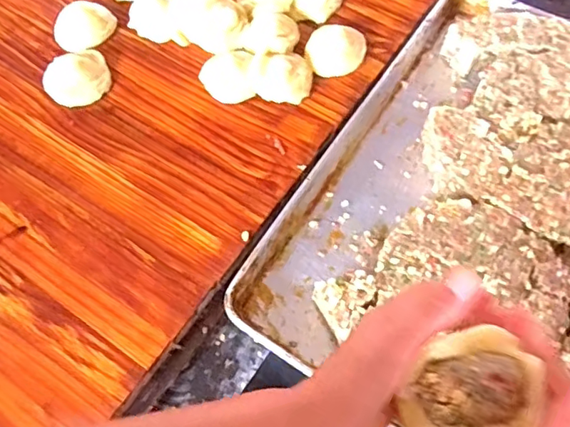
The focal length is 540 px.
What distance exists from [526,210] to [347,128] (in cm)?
23.7

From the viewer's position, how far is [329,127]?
713mm

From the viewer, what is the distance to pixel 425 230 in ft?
2.059

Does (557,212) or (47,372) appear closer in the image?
(47,372)

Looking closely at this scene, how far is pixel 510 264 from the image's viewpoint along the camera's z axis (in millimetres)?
608

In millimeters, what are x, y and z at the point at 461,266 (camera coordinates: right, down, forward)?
(197, 59, 610)

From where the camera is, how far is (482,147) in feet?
2.208

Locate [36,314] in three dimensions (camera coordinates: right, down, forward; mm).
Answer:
(-287, 117, 609)

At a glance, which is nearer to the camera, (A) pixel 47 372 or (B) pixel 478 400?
(B) pixel 478 400

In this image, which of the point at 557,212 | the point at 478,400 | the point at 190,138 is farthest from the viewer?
the point at 190,138

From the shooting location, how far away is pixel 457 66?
0.772 meters

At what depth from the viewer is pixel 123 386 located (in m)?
0.573

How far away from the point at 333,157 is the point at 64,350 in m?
0.393

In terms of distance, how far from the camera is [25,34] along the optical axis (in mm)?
800

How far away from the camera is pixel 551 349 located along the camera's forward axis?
31.1 cm

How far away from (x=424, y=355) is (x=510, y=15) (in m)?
0.594

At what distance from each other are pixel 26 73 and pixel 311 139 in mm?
419

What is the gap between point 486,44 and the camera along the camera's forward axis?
2.434 feet

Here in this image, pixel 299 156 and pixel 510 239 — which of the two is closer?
pixel 510 239

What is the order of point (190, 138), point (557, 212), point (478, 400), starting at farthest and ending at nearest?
point (190, 138) > point (557, 212) > point (478, 400)

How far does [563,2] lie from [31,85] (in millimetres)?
860

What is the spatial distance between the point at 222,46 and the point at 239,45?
0.023m

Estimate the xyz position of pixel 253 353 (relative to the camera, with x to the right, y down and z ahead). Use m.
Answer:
(-0.038, 0.168, 0.640)
